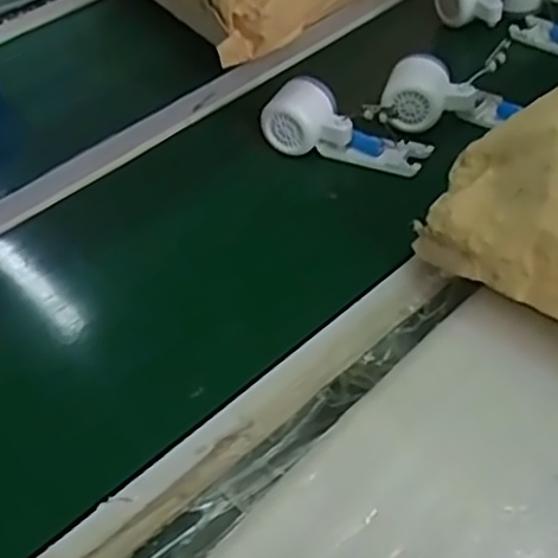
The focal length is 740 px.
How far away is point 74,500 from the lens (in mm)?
813

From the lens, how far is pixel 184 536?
0.447 m

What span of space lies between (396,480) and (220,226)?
41.8 centimetres

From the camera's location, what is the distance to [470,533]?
422 mm

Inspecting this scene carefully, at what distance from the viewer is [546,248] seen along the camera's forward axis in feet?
1.525

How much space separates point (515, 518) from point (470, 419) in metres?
0.066

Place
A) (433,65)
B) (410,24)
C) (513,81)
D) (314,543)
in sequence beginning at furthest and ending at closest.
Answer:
1. (410,24)
2. (513,81)
3. (433,65)
4. (314,543)

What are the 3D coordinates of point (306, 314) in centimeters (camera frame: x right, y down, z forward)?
(2.8, 3.7, 76.2)

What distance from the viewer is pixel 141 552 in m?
0.439

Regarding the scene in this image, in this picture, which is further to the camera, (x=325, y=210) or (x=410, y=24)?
(x=410, y=24)

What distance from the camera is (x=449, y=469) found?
44.7cm

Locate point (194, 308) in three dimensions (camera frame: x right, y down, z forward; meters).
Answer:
(-0.093, 0.033, 0.815)

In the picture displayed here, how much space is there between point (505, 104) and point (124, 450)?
21.29 inches

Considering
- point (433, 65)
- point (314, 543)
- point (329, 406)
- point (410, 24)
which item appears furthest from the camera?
point (410, 24)

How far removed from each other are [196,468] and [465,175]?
27.9 cm

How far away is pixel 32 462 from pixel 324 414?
45.8 cm

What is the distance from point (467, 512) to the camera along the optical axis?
0.430 meters

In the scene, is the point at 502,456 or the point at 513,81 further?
the point at 513,81

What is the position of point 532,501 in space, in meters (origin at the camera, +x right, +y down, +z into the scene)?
(0.151, 0.132, 0.435)

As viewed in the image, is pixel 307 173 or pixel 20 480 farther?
pixel 20 480

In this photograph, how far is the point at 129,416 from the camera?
82.6 centimetres

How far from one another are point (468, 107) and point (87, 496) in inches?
22.62

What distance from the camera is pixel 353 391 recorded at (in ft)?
1.647
